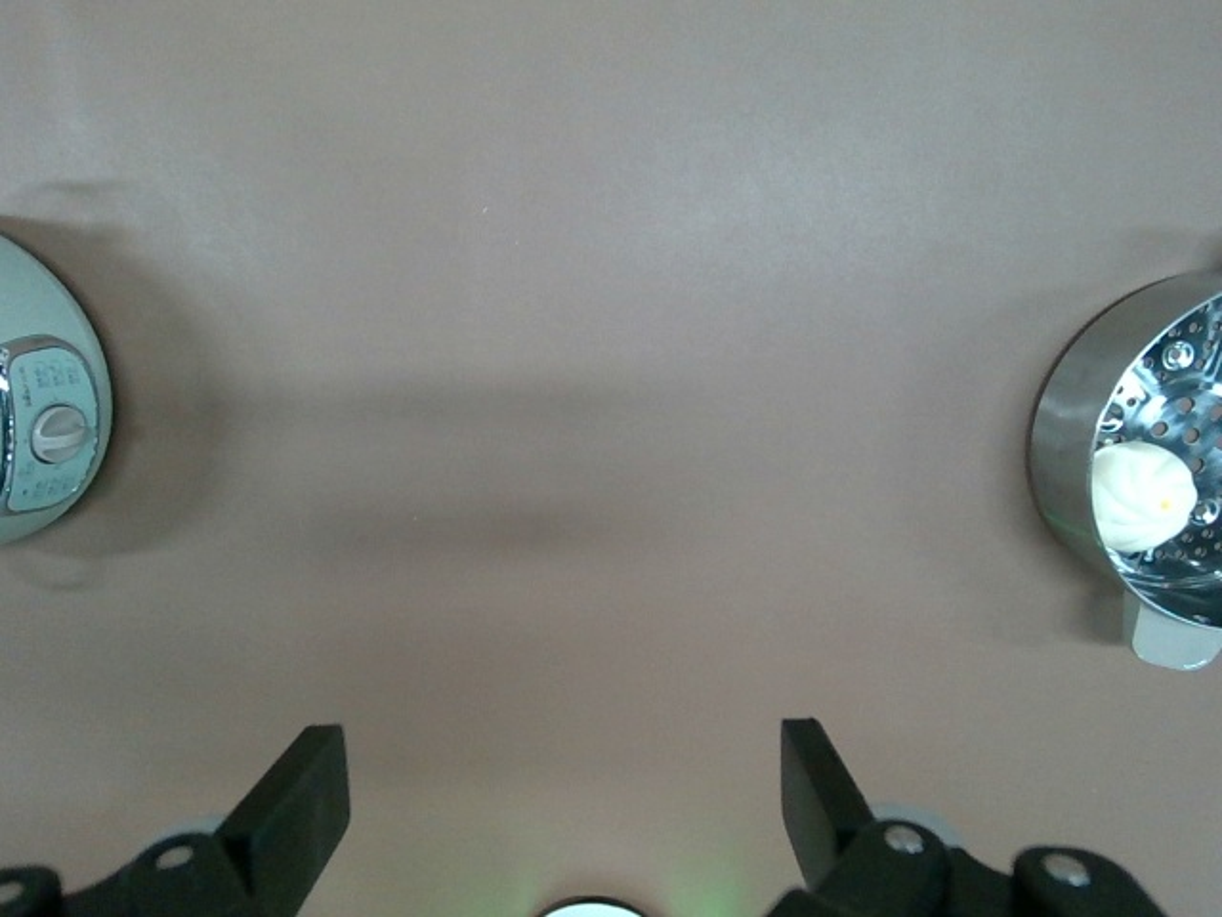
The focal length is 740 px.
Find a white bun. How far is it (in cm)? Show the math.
Position in the image: (1146, 478)
Opposite edges: (1138, 441), (1149, 549)
Apparent size = sqrt((1149 - 1138)^2 + (549 - 441)^2) = 109 px
Physical size: about 7.7 cm
Depth = focal length * physical size / apparent size = 740 * 7.7 / 109 = 52.3 cm
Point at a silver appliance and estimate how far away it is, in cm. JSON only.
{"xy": [39, 411], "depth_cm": 47.6}
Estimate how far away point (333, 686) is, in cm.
62.1
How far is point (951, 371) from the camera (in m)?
0.533
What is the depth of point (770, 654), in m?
0.592
